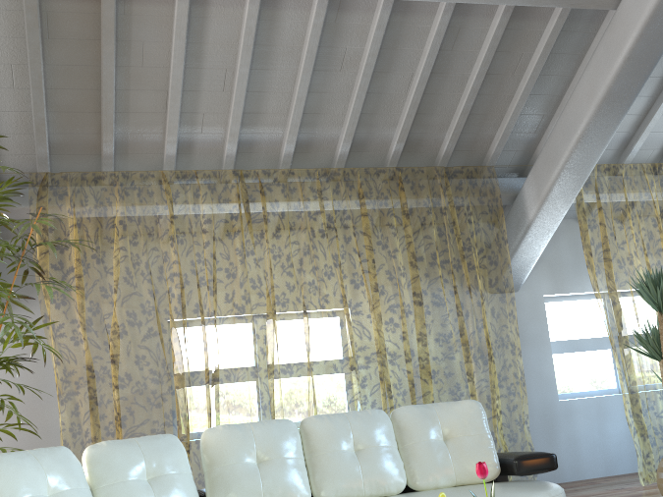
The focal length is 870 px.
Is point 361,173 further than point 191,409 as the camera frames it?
Yes

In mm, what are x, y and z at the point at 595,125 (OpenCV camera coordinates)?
(1863, -868, 6047)

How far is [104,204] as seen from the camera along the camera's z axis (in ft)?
39.1

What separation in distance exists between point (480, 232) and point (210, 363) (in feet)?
14.0

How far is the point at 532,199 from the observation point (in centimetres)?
678

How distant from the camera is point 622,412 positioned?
775 centimetres

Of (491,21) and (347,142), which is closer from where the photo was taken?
(491,21)

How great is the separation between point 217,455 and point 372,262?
12.6 m

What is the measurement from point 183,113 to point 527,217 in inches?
111

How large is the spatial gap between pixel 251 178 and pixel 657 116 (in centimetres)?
655

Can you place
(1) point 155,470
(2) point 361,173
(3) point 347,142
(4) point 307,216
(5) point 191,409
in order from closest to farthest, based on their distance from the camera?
(1) point 155,470, (3) point 347,142, (5) point 191,409, (4) point 307,216, (2) point 361,173

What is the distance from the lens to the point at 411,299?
12.1 metres

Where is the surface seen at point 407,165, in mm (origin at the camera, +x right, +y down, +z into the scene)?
(604, -662, 6907)

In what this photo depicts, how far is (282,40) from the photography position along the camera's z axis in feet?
18.5

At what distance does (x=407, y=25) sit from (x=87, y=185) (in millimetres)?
7653

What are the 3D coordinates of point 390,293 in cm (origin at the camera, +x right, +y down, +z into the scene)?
(82, 62, 1214)

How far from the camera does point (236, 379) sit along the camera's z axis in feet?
38.2

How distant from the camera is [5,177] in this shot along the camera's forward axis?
20.2 feet

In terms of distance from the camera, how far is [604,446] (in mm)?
7639

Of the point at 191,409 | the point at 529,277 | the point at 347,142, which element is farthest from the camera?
the point at 191,409

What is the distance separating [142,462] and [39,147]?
2782mm

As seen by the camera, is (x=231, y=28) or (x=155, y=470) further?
(x=231, y=28)

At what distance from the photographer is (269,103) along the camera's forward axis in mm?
6065
